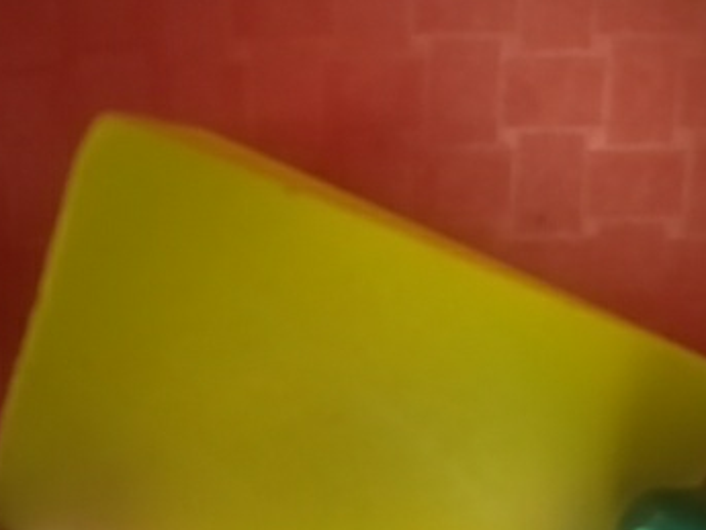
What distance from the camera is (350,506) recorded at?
0.070m

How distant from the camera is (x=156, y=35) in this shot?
75 mm

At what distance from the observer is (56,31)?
0.075m

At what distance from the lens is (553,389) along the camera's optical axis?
0.227 ft

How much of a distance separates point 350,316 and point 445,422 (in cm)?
1.5

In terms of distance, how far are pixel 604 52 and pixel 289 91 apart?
1.34 inches

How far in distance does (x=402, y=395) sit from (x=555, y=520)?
2.3 cm

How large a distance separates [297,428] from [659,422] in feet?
0.127

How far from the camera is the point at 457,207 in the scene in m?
0.077

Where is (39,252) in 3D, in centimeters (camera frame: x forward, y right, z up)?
(7.8, -3.6, 0.2)

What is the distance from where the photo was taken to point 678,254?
77 millimetres

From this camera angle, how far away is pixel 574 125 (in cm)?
7.5

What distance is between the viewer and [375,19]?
7.4 cm

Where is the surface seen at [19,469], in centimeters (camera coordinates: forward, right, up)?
(6.7, -3.5, -2.1)

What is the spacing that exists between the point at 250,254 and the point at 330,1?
2.9 centimetres

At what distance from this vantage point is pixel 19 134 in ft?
0.252

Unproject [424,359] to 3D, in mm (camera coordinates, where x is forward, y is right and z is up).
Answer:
(68, 7, -9)
